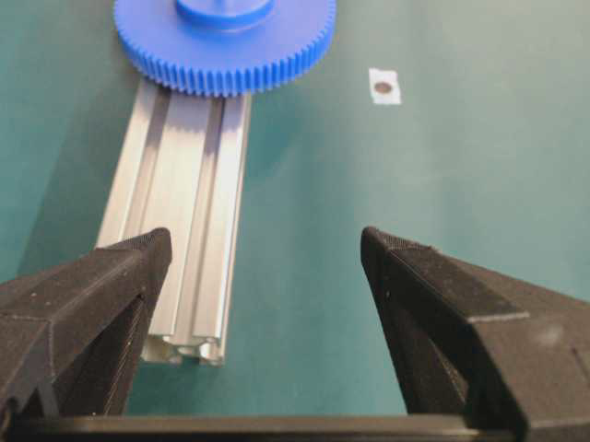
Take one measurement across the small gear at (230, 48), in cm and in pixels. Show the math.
True size: about 10.7 cm
Edge pixels: (125, 48), (327, 48)
Apparent size = 327 - 125 = 202 px
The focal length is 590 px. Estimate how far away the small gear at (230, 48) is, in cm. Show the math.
Depth = focal length * true size / apparent size = 590 * 10.7 / 202 = 31.3 cm
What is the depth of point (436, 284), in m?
0.111
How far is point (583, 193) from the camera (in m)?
0.319
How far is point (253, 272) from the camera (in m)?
0.286
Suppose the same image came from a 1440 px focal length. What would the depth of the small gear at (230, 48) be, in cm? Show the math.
Depth = focal length * true size / apparent size = 1440 * 10.7 / 202 = 76.3 cm
